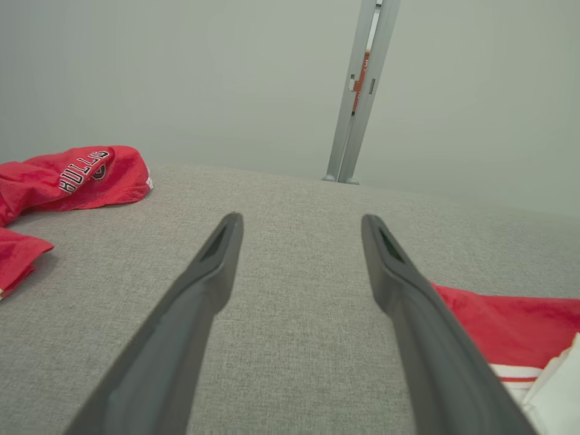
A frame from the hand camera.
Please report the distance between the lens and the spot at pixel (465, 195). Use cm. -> 86.0
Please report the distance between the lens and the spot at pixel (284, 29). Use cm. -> 63.3
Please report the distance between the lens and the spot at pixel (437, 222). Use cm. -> 39.8
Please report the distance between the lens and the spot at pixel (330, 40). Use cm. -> 64.6
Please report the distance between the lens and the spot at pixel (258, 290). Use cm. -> 25.5
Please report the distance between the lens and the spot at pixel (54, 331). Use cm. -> 20.7
